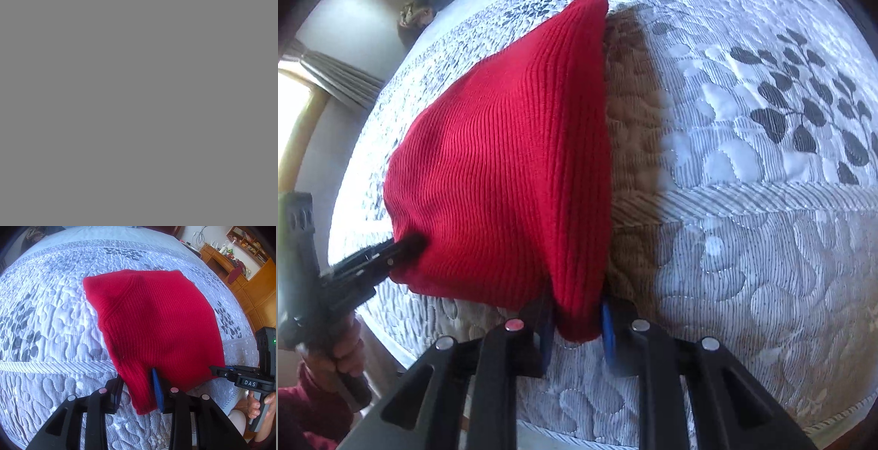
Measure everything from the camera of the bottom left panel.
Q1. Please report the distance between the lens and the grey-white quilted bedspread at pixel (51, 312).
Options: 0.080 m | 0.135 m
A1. 0.135 m

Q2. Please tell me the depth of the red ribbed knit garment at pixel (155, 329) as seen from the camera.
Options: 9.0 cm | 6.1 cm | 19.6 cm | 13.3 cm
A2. 13.3 cm

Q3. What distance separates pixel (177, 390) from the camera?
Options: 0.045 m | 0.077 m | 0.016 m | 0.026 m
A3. 0.077 m

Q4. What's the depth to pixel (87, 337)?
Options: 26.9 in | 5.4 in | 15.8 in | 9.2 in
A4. 5.4 in

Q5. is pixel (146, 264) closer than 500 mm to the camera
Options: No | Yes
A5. Yes

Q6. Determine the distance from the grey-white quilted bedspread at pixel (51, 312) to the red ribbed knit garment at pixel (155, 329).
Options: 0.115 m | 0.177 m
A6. 0.177 m

